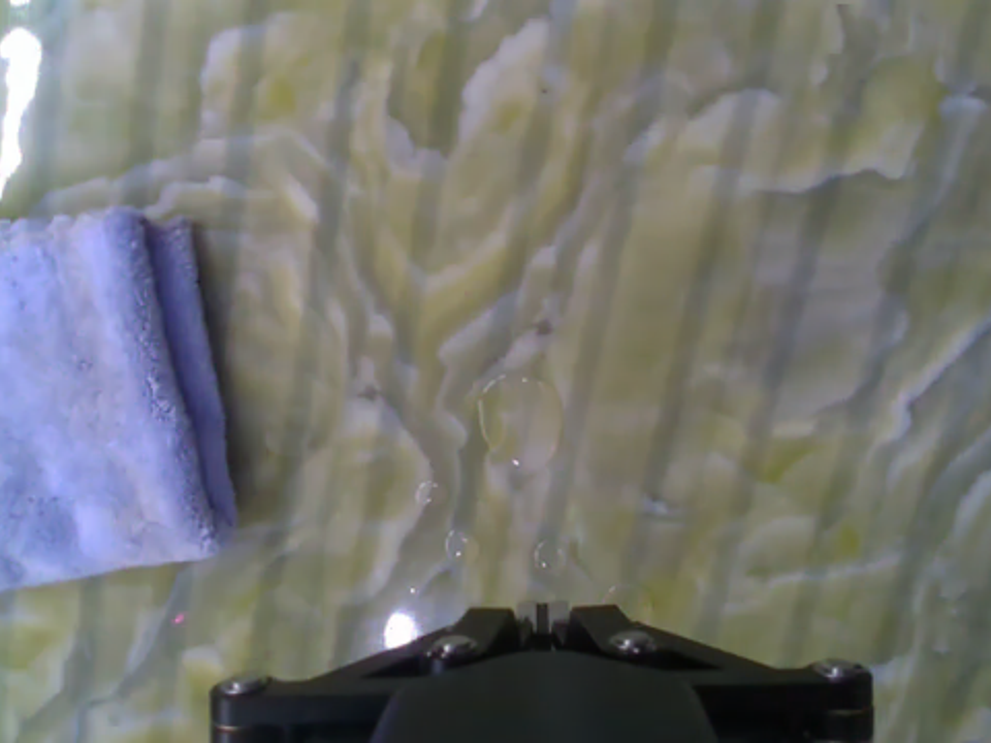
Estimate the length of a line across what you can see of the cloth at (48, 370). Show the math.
Real size ≈ 15.2 cm
Edge pixels: (33, 222), (70, 579)
Size in the image = √((70 - 33)² + (579 - 222)²) = 359 px
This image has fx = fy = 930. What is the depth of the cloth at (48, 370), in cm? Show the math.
Distance = focal length · real size / size in the image = 930 · 15.2 / 359 = 39.4 cm
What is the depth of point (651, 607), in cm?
42.6
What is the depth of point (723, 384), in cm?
40.3
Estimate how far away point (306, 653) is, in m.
0.433
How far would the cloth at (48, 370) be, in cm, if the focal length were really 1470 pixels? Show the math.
Distance = focal length · real size / size in the image = 1470 · 15.2 / 359 = 62.2 cm
